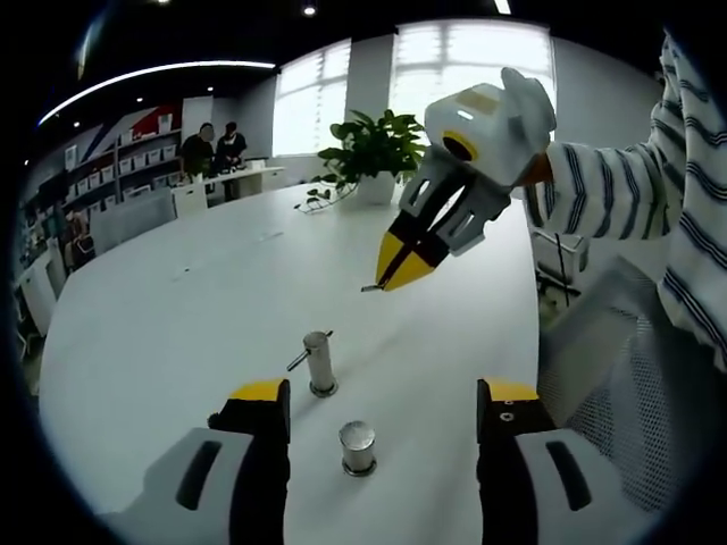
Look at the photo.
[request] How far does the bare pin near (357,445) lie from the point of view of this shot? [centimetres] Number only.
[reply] 10.7
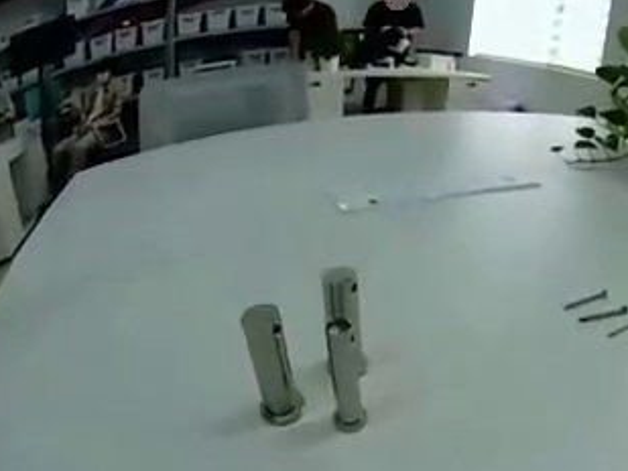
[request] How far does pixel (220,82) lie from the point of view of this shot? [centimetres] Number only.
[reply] 101.5
